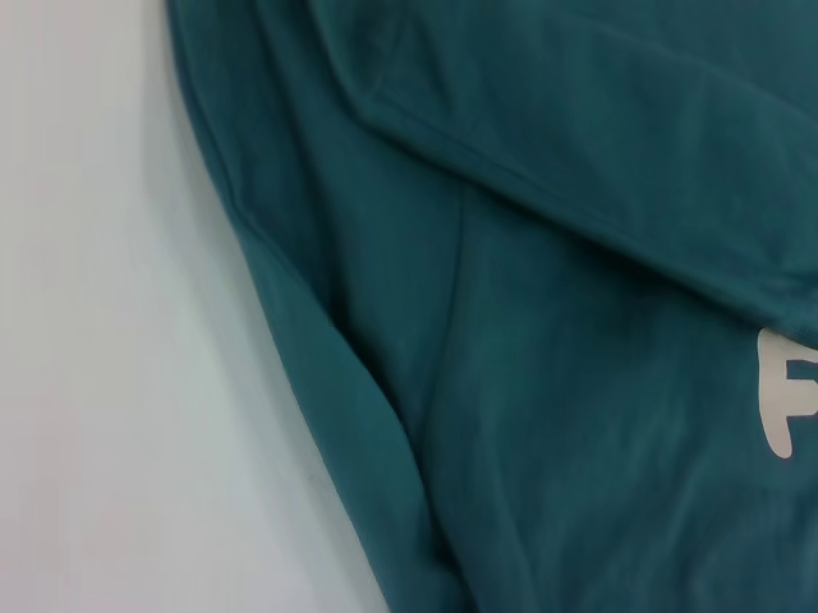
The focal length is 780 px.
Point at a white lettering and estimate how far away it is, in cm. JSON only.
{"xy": [786, 409], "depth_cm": 27.7}
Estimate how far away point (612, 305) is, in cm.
25.5
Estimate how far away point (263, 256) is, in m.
0.206
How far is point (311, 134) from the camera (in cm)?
21.6
